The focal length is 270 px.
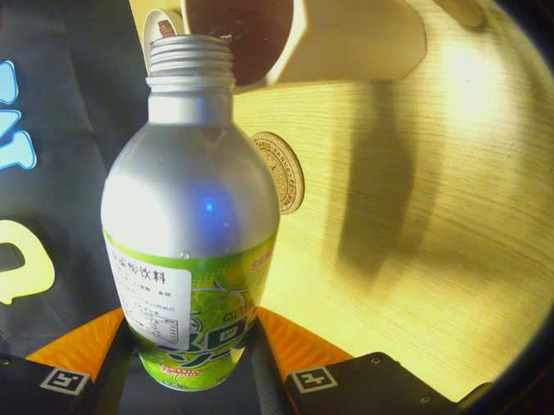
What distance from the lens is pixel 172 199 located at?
0.065 m

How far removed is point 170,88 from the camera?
2.55 inches

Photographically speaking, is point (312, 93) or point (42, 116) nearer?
point (312, 93)

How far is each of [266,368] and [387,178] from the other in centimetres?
15.9

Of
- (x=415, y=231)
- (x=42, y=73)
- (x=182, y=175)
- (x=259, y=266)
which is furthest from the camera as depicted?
(x=42, y=73)

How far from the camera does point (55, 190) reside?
48.7cm

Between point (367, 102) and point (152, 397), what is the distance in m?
1.008

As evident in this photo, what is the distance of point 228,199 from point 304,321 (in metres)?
0.348

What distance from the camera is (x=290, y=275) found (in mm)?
353

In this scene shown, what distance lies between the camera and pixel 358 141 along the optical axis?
191mm

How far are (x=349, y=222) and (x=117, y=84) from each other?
0.636 m

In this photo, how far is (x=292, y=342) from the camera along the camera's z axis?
0.108 meters

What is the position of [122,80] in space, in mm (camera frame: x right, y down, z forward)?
(-356, -374, 513)

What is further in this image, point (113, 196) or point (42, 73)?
point (42, 73)

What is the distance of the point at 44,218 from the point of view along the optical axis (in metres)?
0.482

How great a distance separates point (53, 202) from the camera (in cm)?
48.8

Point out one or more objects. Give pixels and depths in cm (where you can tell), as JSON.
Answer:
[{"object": "white hexagonal cup", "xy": [315, 15]}, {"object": "round cork coaster", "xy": [286, 174], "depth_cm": 27.1}, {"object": "green label", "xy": [226, 305], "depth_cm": 8.7}]

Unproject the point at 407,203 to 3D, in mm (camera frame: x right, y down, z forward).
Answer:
(97, -3, 179)
